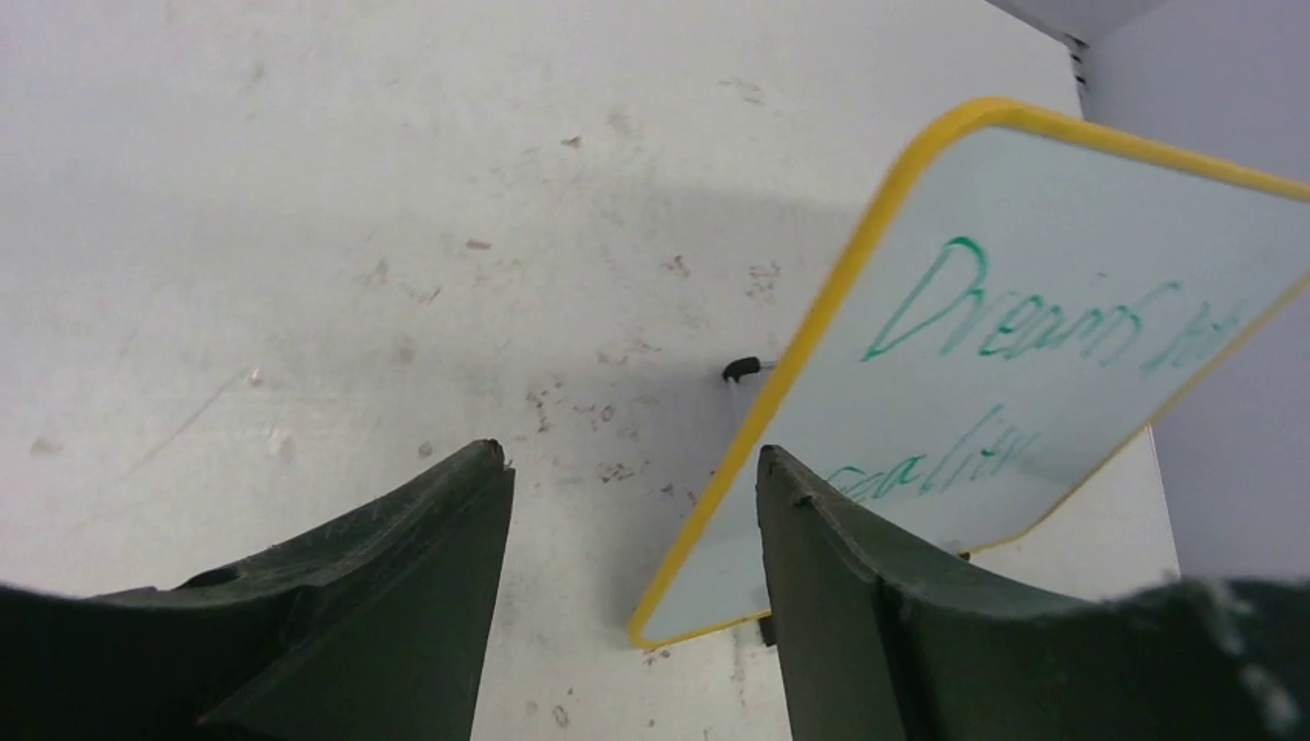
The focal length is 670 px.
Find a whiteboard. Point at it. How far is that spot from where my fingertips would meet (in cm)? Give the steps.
Where the fingertips would meet: at (628, 455), depth ≈ 14.9 cm
Whiteboard: at (1071, 258), depth ≈ 23.8 cm
Forward = object depth − fingertip depth = 23.8 − 14.9 = 8.9 cm
Right of the fingertips ≈ 15.6 cm
Down from the fingertips ≈ -6.0 cm
Distance = √(forward² + right² + down²) = √(8.9² + 15.6² + (-6.0)²) = 18.9 cm
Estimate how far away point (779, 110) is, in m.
0.49
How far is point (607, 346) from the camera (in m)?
0.38
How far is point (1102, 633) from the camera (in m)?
0.04
